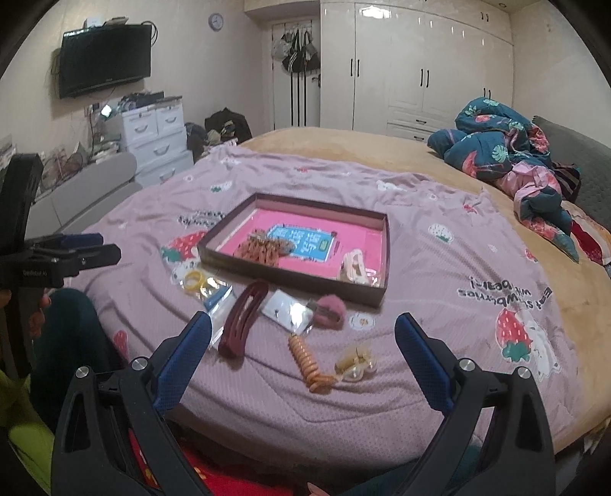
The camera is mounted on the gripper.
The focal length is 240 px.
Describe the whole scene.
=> A bed covered with a pale pinkish sheet with strawberry prints holds a shallow box with a pink interior and several small accessories around it. Dark gripper jaws with blue pads reach in from the bottom of the view. Behind the bed are white cupboards, a set of drawers, a wall-mounted screen and a crumpled colorful blanket.
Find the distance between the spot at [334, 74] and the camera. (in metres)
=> 2.118m.
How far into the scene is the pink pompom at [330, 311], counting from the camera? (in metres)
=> 0.280m.
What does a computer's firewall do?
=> It monitors network traffic and blocks connections that its rules don't allow.
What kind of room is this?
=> A bedroom.
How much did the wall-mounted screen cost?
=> Can't tell from the photo.
